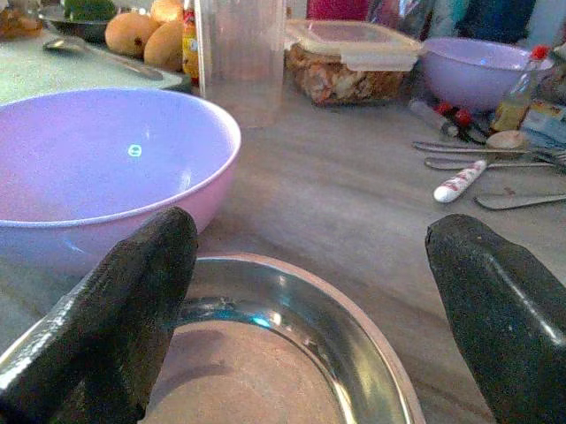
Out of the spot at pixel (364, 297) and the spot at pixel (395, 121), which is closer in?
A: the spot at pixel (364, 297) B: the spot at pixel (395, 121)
A

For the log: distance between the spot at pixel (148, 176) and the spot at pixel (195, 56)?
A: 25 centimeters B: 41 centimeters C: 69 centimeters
A

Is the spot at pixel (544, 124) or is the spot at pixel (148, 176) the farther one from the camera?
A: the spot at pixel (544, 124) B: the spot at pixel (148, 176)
A

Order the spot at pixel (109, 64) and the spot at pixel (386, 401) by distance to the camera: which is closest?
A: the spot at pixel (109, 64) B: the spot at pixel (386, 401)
B

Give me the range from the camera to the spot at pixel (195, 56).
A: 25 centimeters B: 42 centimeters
B

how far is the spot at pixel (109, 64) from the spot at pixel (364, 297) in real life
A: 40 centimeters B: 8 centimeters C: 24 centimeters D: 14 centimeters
A

